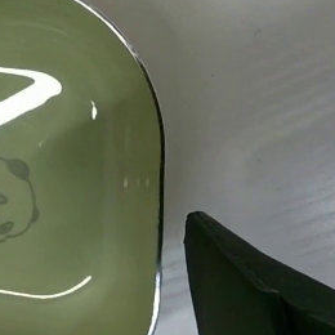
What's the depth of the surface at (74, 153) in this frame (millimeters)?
I'd estimate 178 mm.
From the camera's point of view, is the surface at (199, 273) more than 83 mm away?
yes
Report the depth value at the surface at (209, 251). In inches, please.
It's 4.9 in away.
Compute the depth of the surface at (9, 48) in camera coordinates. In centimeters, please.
The camera is 16.7 cm from the surface at (9, 48).
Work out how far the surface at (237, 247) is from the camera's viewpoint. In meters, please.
The depth is 0.114 m.
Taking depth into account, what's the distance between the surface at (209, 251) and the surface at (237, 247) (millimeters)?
~12 mm
